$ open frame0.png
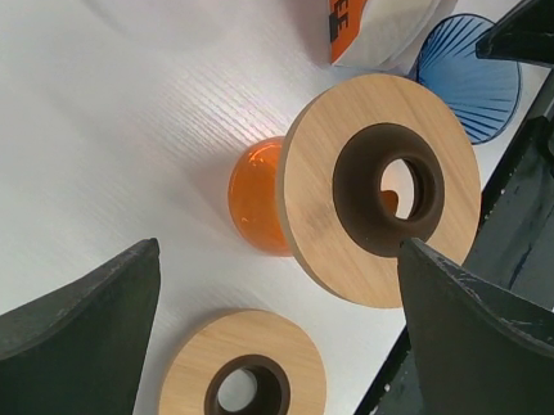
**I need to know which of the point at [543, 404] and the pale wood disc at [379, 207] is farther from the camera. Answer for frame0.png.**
pale wood disc at [379, 207]

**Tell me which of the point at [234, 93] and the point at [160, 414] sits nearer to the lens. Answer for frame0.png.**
point at [160, 414]

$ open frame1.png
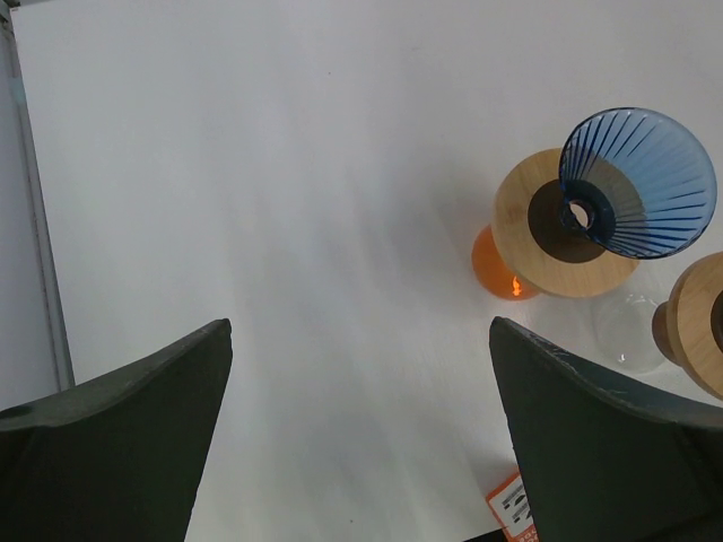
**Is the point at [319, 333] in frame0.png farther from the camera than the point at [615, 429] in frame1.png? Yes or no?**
Yes.

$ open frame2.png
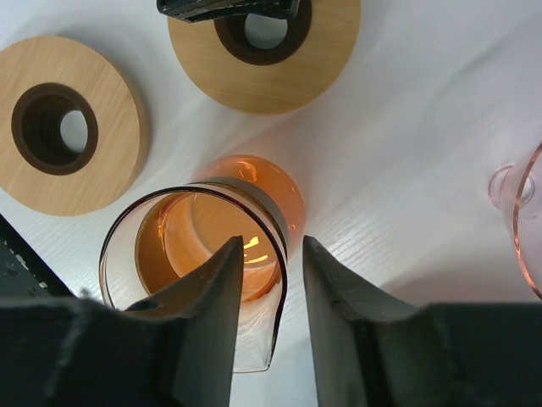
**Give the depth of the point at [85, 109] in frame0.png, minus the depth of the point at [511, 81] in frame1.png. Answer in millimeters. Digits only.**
-182

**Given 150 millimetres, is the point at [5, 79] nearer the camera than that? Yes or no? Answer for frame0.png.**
No.

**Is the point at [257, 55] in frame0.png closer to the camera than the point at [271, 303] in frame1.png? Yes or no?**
Yes.

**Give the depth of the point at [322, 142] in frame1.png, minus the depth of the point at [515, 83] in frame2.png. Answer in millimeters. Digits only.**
273

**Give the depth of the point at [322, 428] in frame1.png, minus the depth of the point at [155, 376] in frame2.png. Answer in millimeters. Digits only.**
388

